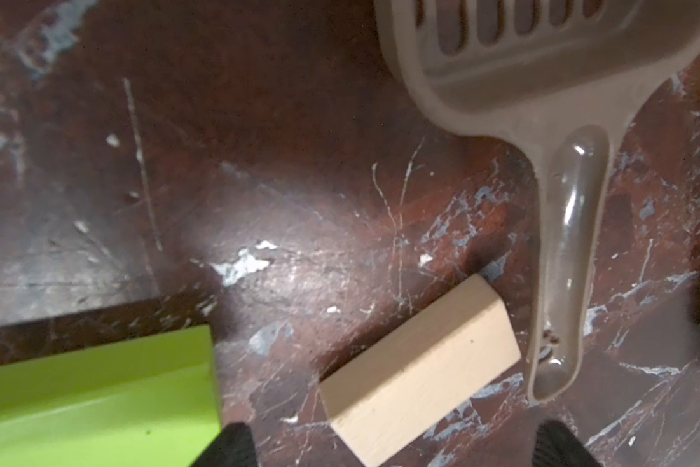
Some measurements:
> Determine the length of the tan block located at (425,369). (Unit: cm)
5.9 cm
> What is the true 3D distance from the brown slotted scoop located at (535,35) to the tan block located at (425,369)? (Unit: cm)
9.1 cm
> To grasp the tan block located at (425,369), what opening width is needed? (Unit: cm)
3.2 cm
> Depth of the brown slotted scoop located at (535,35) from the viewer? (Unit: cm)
11.1 cm
